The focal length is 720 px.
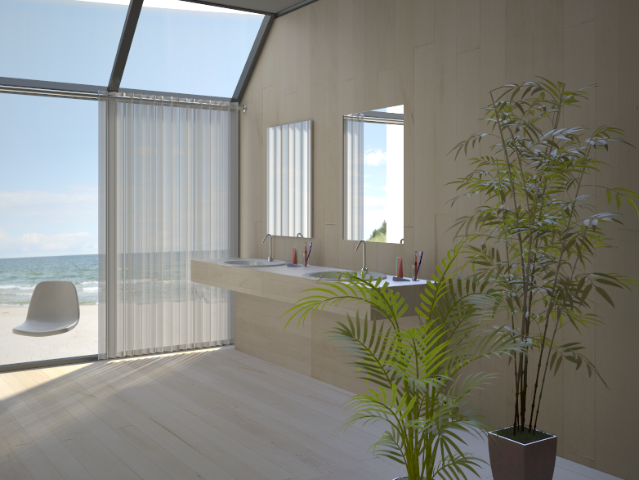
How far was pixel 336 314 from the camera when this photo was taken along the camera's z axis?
16.1 ft

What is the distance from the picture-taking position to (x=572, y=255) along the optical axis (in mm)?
3454

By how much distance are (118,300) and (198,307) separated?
69cm

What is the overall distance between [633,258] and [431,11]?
1912mm

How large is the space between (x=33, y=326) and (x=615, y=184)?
3837mm

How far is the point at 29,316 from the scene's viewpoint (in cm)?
518

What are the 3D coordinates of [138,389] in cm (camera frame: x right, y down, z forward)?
(-120, 99, 485)

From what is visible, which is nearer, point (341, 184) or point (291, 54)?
point (341, 184)

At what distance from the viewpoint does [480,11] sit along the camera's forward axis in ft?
12.8

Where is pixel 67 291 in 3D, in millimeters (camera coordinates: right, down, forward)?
(-1815, 368, 5245)

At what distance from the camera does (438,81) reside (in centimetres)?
419

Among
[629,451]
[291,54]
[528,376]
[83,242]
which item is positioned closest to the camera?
[629,451]

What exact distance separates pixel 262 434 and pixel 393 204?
1.62 meters

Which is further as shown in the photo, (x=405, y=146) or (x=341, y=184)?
(x=341, y=184)

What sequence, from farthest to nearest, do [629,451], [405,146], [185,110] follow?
[185,110]
[405,146]
[629,451]

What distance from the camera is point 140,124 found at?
225 inches

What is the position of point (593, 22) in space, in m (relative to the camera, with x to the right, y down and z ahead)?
(1.27, -1.01, 3.31)

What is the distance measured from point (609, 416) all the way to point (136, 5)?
4.11 m

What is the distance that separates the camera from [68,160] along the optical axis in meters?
15.2

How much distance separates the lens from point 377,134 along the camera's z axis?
15.4 ft

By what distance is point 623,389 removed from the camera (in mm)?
3258

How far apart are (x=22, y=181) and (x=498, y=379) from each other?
1319cm
